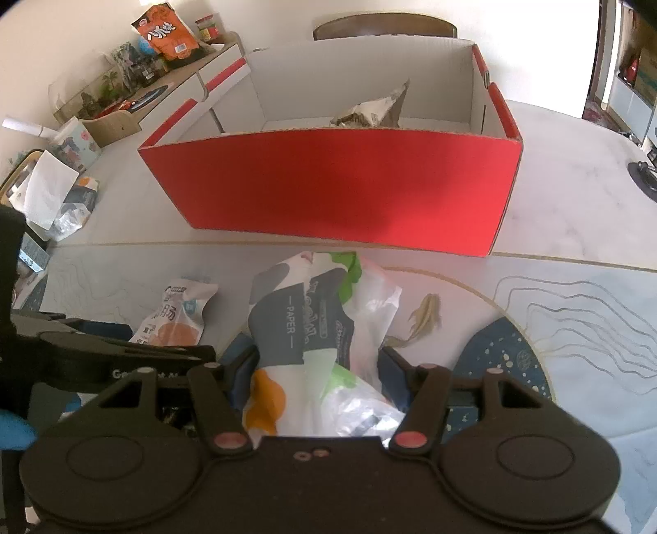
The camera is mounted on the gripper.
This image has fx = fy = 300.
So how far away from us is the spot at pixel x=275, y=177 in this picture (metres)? approx. 0.187 metres
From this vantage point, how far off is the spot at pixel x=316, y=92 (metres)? approx. 0.307 metres
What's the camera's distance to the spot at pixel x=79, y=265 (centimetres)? approx. 30.5 centimetres
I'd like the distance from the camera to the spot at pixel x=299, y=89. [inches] approx. 12.1 inches
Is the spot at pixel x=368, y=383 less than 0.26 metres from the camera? yes
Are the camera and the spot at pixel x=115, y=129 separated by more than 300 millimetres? yes
